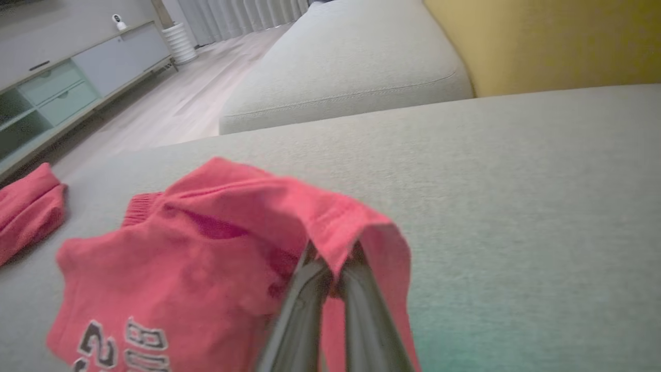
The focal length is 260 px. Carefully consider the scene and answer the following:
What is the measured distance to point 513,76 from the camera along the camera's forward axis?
39.7cm

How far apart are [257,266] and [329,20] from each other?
993mm

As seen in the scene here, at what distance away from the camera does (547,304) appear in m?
0.14

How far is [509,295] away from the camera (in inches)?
5.60

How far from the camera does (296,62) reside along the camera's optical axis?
0.61m

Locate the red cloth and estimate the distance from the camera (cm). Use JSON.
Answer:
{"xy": [206, 243], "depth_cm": 11.9}

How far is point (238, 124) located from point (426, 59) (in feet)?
1.37

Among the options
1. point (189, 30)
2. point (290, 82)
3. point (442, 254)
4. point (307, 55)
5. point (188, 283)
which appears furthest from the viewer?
point (189, 30)

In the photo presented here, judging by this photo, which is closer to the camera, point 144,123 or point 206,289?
point 206,289

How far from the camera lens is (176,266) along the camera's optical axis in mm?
123

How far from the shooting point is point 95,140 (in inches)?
69.42

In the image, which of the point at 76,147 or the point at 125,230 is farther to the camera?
the point at 76,147

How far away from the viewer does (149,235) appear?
0.13 meters

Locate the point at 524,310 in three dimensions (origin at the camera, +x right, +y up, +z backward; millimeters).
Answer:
(106, -57, -136)

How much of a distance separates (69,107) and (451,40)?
2457 millimetres

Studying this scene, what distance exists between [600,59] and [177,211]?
544 mm

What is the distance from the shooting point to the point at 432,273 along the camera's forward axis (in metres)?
0.16

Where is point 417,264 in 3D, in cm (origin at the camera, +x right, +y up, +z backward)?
(5.7, -3.8, -16.7)
